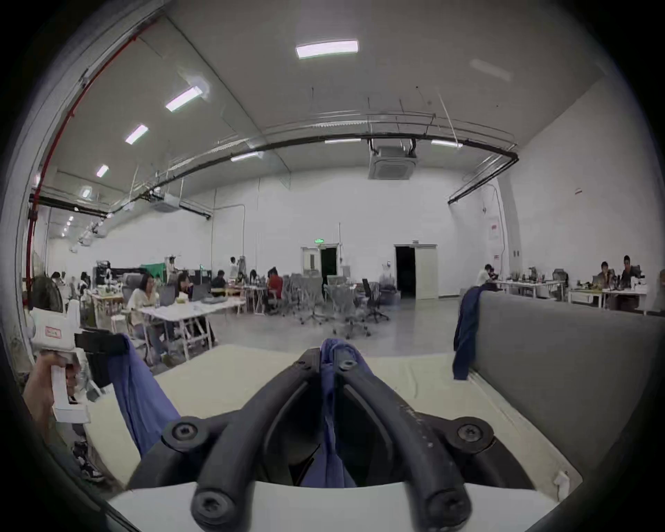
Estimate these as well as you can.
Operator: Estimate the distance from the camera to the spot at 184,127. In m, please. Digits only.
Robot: 3.49
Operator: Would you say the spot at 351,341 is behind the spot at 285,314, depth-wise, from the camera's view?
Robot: No.
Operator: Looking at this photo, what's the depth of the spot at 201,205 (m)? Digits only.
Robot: 8.16
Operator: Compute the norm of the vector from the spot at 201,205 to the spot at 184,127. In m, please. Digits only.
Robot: 5.34
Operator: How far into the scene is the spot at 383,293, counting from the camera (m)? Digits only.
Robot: 5.97
